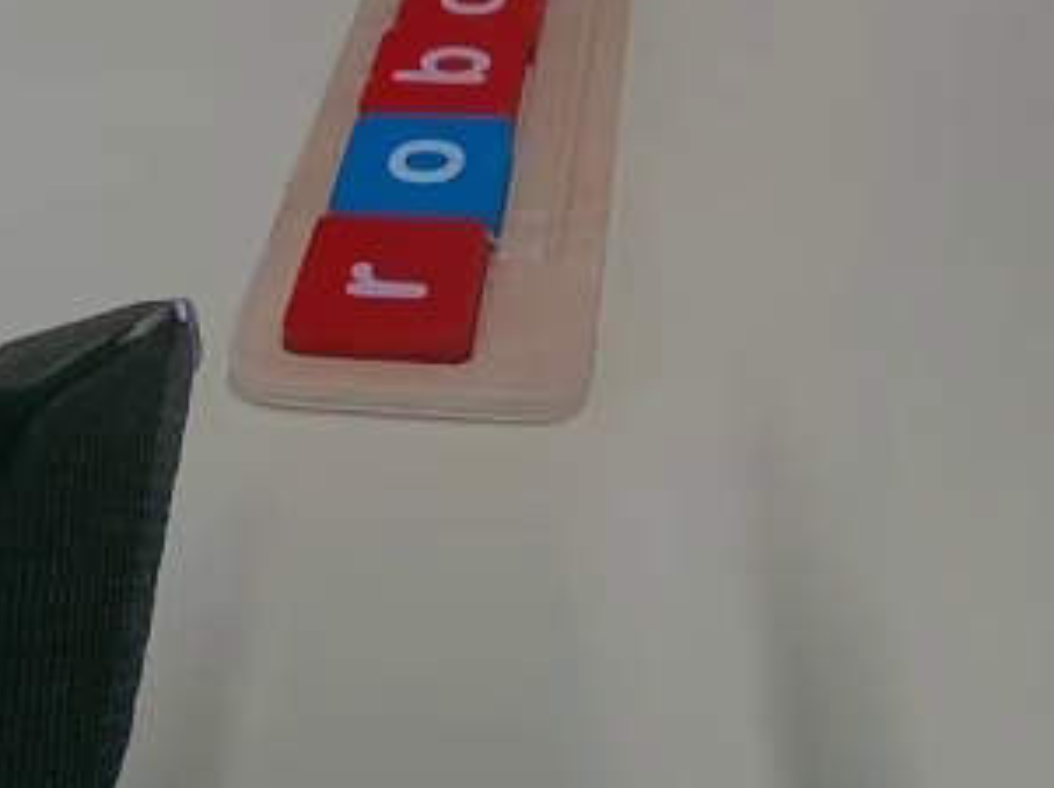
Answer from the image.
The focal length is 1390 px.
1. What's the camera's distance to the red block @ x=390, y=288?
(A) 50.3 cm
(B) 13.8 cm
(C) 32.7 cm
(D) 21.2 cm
(D)
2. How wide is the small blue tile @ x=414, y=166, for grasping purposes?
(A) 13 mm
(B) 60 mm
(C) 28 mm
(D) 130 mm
(C)
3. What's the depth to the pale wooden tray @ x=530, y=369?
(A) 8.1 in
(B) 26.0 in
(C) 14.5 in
(A)
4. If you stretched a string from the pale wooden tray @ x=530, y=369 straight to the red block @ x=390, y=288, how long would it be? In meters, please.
0.026 m
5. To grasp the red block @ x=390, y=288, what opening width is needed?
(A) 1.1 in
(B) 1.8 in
(A)
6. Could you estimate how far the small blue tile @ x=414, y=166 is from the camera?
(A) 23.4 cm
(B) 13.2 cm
(A)
